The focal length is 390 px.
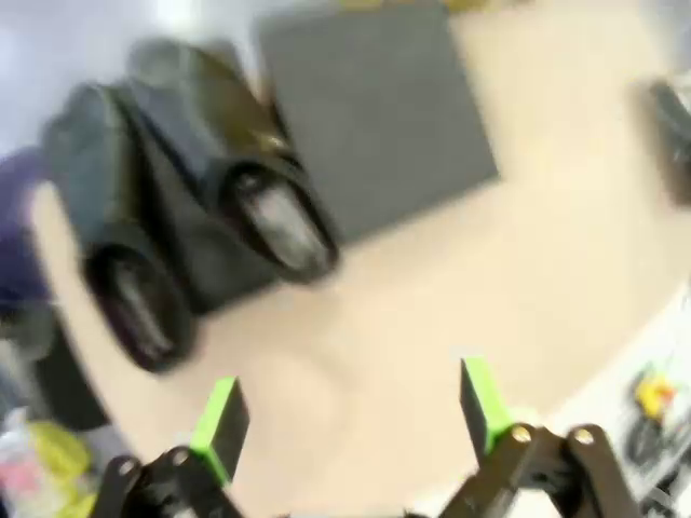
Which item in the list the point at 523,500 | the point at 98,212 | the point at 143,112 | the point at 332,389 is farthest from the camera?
the point at 523,500

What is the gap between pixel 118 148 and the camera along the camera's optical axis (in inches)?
10.78

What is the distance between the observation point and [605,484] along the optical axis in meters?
0.080

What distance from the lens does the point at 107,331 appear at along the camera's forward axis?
15.59 inches

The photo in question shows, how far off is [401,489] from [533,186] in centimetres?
44.7

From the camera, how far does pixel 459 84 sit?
1.269 ft

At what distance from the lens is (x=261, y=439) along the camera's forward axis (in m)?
0.425

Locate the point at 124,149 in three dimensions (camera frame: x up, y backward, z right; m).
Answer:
(0.095, -0.280, -0.184)

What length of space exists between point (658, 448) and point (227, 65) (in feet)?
3.771

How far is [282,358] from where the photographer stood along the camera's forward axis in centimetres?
43.3

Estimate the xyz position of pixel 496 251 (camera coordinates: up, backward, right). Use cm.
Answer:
(1.6, -48.4, 19.2)

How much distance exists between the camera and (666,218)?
0.554 meters

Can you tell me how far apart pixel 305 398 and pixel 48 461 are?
1.289 meters

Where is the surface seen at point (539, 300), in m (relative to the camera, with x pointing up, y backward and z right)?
(-0.049, -0.494, 0.262)

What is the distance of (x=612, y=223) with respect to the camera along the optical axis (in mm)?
524

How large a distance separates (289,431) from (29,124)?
28.92 inches

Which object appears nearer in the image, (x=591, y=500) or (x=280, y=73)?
(x=591, y=500)

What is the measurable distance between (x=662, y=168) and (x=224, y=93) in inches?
29.44

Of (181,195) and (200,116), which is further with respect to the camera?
(181,195)

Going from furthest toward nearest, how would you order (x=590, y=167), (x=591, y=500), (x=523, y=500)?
(x=523, y=500) → (x=590, y=167) → (x=591, y=500)

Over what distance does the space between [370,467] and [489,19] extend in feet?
2.196

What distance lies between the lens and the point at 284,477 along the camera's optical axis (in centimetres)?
42.7

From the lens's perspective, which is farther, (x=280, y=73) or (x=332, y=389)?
(x=332, y=389)
